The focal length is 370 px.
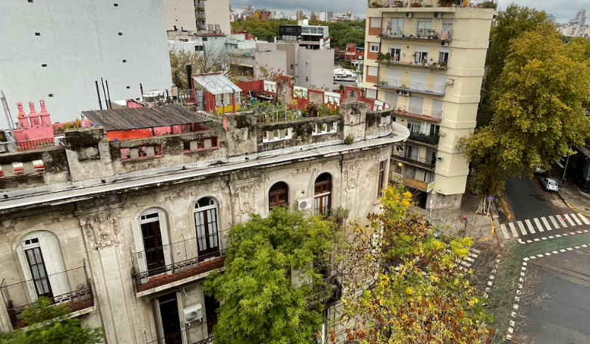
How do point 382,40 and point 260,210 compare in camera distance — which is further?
point 382,40

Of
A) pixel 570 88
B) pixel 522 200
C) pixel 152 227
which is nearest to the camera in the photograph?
pixel 152 227

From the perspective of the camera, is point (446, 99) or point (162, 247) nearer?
point (162, 247)

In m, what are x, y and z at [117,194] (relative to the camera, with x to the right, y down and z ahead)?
(-5.79, 0.65, 12.91)

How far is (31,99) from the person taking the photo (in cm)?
2816

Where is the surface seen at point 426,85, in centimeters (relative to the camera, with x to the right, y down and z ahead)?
(1189, -785, 3133)

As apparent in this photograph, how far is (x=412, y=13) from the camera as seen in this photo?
30466 millimetres

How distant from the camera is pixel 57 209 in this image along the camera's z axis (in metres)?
12.6

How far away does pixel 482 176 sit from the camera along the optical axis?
3071cm

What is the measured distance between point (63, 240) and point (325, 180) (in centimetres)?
986

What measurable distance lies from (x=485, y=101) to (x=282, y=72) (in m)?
28.5

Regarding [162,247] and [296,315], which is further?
[162,247]

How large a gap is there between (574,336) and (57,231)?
26179 millimetres

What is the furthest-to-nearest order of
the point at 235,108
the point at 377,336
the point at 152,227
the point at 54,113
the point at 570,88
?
the point at 54,113 > the point at 570,88 > the point at 235,108 > the point at 152,227 > the point at 377,336

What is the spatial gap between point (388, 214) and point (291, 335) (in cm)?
725

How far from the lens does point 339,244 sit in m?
15.4

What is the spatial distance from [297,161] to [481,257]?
1888 centimetres

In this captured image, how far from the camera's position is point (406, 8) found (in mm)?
30459

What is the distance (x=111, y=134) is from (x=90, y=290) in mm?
5670

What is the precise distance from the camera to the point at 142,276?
14.2 metres

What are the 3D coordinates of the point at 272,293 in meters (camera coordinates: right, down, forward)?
(-0.65, 3.83, 12.24)

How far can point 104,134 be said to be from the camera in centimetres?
1224

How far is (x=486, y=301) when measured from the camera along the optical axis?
15515 millimetres
